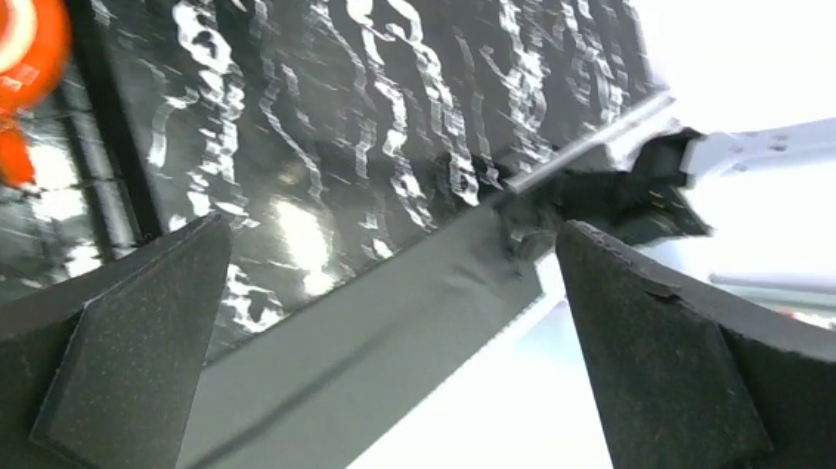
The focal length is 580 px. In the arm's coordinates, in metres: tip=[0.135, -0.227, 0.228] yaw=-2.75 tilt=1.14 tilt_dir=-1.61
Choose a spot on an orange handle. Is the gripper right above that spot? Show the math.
Orange handle: at (0, 139)
Spot straight below the gripper: (123, 222)
Offset right in the image ≈ -0.067 m
Offset up in the image ≈ 0.033 m
Image right, in the arm's axes = (cos(yaw), sin(yaw)) = (cos(-2.75), sin(-2.75)) = (-0.924, -0.382)
Image up, in the arm's axes = (-sin(yaw), cos(yaw)) = (0.382, -0.924)
Move = offset right * image right + offset up * image up = -0.067 * (-0.924, -0.382) + 0.033 * (0.382, -0.924) = (0.075, -0.005) m
Target = tip + move = (0.135, -0.227) + (0.075, -0.005) = (0.210, -0.232) m
Length of the move = sqrt(0.075^2 + (-0.005)^2) = 0.075 m
Lined up (within 0.02 m)? 0.075 >= 0.02, so no
